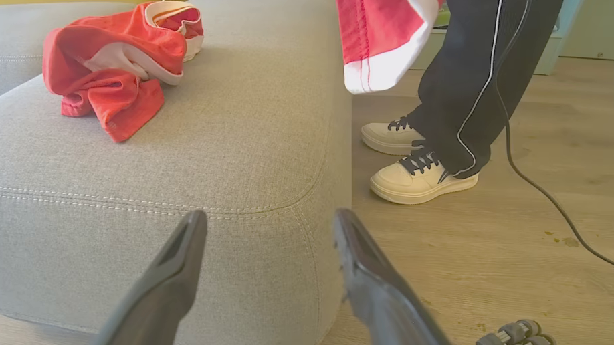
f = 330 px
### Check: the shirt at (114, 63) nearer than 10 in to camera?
no

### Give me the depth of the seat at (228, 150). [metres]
It's 0.333 m away.

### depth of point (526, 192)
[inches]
The camera is 34.5 in from point (526, 192).

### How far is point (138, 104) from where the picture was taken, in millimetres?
Depth: 353 mm.

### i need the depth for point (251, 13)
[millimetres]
I'd estimate 757 mm.

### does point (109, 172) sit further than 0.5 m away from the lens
no

